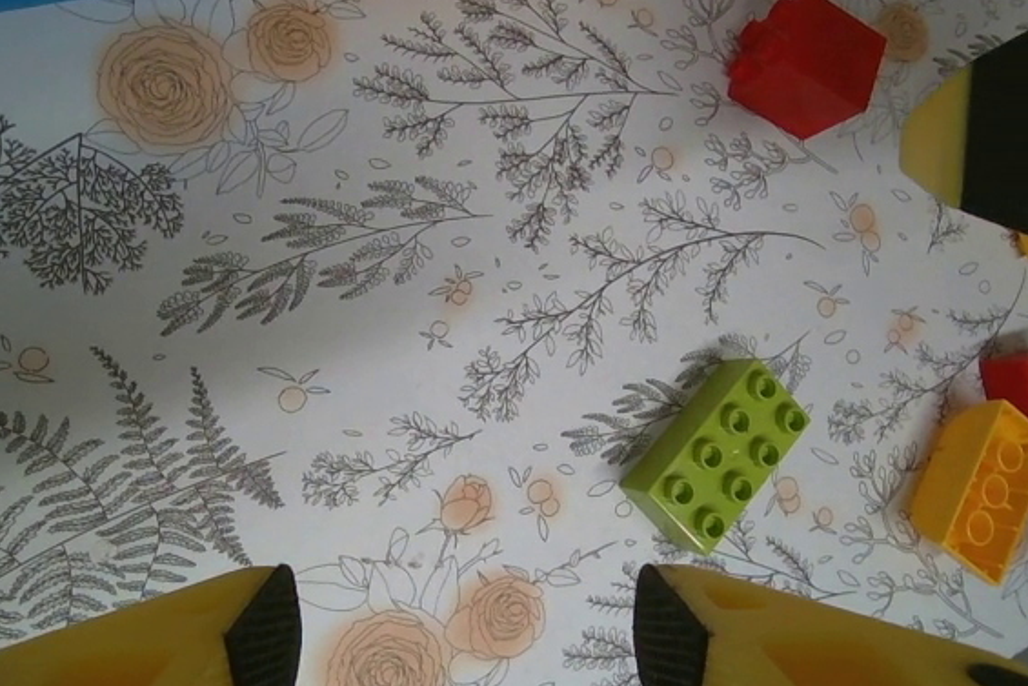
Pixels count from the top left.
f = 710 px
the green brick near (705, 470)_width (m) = 0.035
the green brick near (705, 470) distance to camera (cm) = 23.2
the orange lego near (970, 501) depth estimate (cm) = 26.6
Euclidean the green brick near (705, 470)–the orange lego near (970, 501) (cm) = 12.0
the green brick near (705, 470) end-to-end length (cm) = 6.4
